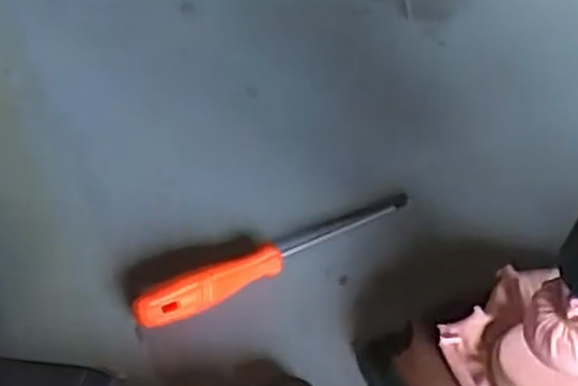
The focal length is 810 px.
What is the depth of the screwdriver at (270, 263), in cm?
45.9
